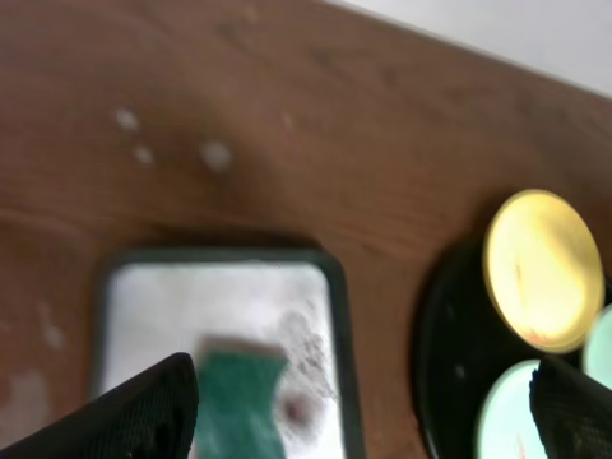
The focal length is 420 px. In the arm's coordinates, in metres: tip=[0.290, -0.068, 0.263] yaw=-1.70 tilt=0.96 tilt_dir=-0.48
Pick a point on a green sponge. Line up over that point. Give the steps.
Green sponge: pixel (236, 431)
Going straight down, the gripper lands at: (213, 402)
Gap right in the picture ≈ 0.019 m
Gap up in the picture ≈ -0.020 m
Picture right, in the arm's axes = (cos(yaw), sin(yaw)) = (cos(-1.70), sin(-1.70)) = (-0.129, -0.992)
Picture up, in the arm's axes = (-sin(yaw), cos(yaw)) = (0.992, -0.129)
Move = gap right × picture right + gap up × picture up = 0.019 × (-0.129, -0.992) + (-0.020) × (0.992, -0.129) = (-0.022, -0.016) m
New position = tip + move = (0.290, -0.068) + (-0.022, -0.016) = (0.268, -0.084) m
Distance to move = √((-0.022)² + (-0.016)²) = 0.027 m
Lined up before moving (within 0.02 m)? 0.027 ≥ 0.02, so no
